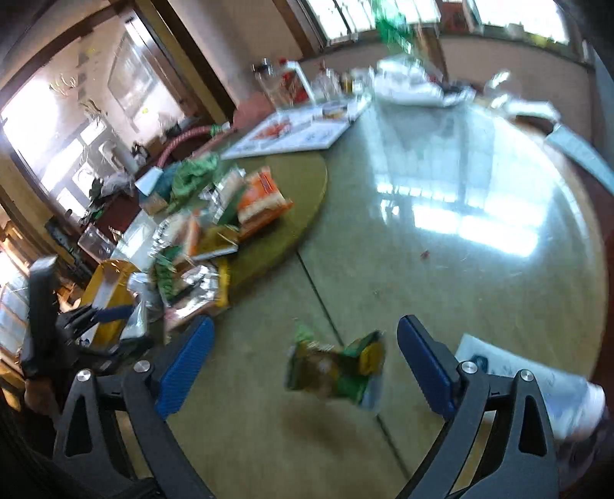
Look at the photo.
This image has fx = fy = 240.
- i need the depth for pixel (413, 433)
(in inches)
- 4.4 in
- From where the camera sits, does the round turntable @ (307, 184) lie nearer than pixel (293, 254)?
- no
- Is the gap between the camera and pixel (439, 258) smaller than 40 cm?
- yes
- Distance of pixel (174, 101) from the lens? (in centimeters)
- 132.7 cm
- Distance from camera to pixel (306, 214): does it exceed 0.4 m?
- no
